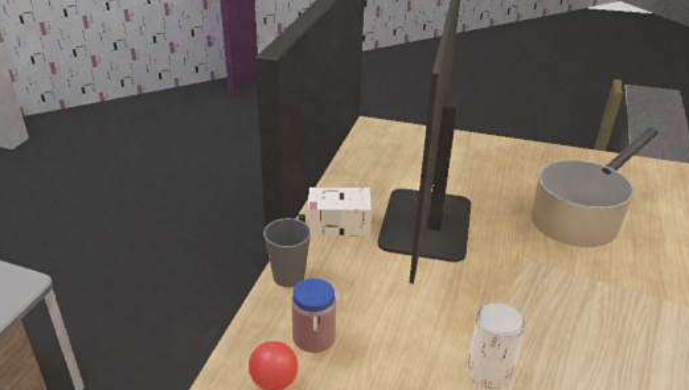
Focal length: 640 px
Operator: Measured from the camera, is the can at [495, 345] farther than the spot at pixel [479, 221]?
a) Yes
b) No
Robot: b) No
Operator: What's the depth to the jar at [314, 315]?
a) 1.93 meters
b) 0.51 meters
c) 0.99 meters
Robot: c) 0.99 meters
Operator: For the spot at pixel [95, 336] and the monitor at [402, 201], which is farther from the camera?
a) the spot at pixel [95, 336]
b) the monitor at [402, 201]
Robot: a) the spot at pixel [95, 336]
Operator: Give me the range from the camera to the box at [340, 210].
a) 2.03 meters
b) 1.27 meters
Robot: b) 1.27 meters
Operator: From where this photo was taken, how far away is the spot at pixel [406, 243]?
a) 1.27 meters
b) 0.72 meters
c) 3.94 meters
d) 2.24 meters
Robot: a) 1.27 meters
